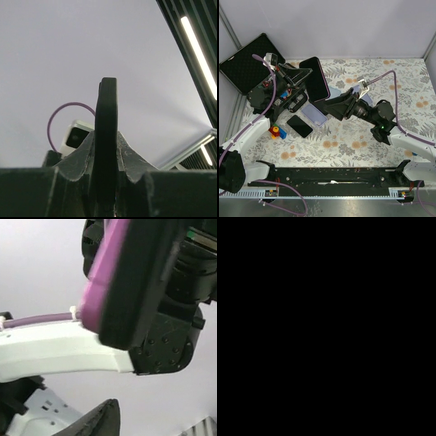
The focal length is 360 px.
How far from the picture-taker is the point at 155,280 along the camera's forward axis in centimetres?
11.1

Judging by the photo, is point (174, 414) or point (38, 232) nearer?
point (38, 232)

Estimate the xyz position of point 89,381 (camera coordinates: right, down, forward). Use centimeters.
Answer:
(-3.9, 11.9, 79.6)

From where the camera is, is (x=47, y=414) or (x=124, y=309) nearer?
(x=124, y=309)

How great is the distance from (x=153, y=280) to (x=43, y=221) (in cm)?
63.5

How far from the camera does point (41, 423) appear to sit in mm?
446

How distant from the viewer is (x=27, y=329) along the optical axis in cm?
40.4

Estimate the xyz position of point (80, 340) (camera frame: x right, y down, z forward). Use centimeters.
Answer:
(-2.6, 1.4, 36.6)

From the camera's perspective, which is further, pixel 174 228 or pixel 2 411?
pixel 2 411

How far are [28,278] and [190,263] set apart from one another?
52.3cm

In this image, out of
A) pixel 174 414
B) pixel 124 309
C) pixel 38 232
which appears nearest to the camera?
pixel 124 309

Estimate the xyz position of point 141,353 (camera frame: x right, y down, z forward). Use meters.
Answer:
(0.032, 0.025, 0.335)

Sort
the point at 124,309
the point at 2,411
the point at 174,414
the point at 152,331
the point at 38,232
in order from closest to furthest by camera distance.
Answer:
the point at 124,309 → the point at 152,331 → the point at 2,411 → the point at 38,232 → the point at 174,414

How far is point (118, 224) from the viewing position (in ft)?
0.36

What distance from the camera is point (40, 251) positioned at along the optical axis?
2.378 feet

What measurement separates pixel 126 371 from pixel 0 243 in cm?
47.5

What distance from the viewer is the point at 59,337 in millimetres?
375

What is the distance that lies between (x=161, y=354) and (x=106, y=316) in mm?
222

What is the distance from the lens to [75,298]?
2.436 ft

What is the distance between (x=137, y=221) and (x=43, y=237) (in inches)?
25.10

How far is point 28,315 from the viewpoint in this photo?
76.9 centimetres

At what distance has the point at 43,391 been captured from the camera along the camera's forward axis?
0.48 metres

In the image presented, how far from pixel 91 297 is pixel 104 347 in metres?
0.25
